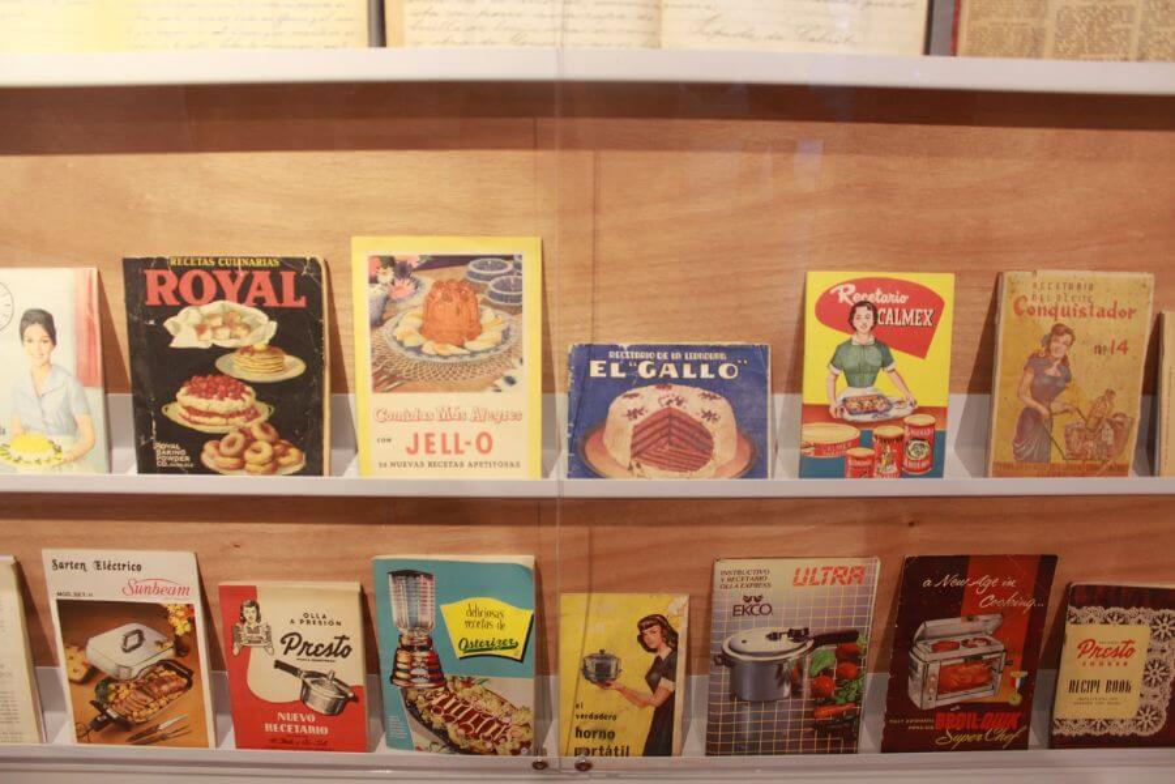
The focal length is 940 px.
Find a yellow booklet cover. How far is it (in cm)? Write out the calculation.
Pixel: (448, 357)
Edge pixels: (440, 237), (456, 477)
Size in pixels = √((456 − 440)² + (477 − 237)²) = 241 px
Actual size ≈ 17.9 cm
Distance from the camera = focal length × actual size ÷ size in pixels = 940 × 17.9 ÷ 241 = 69.8 cm
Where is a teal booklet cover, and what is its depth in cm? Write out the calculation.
Pixel: (456, 652)
Edge pixels: (443, 555), (469, 751)
Size in pixels = √((469 − 443)² + (751 − 555)²) = 198 px
Actual size ≈ 15.9 cm
Distance from the camera = focal length × actual size ÷ size in pixels = 940 × 15.9 ÷ 198 = 75.5 cm
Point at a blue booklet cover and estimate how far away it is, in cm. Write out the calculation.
Pixel: (669, 412)
Edge pixels: (569, 412), (770, 412)
Size in pixels = 770 − 569 = 201 px
Actual size ≈ 15.1 cm
Distance from the camera = focal length × actual size ÷ size in pixels = 940 × 15.1 ÷ 201 = 70.6 cm
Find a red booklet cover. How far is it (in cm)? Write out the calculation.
Pixel: (965, 652)
Edge pixels: (934, 749), (996, 555)
Size in pixels = √((996 − 934)² + (749 − 555)²) = 204 px
Actual size ≈ 16.6 cm
Distance from the camera = focal length × actual size ÷ size in pixels = 940 × 16.6 ÷ 204 = 76.5 cm
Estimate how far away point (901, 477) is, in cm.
71.2
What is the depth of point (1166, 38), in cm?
66.1
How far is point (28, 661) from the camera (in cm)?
76.5
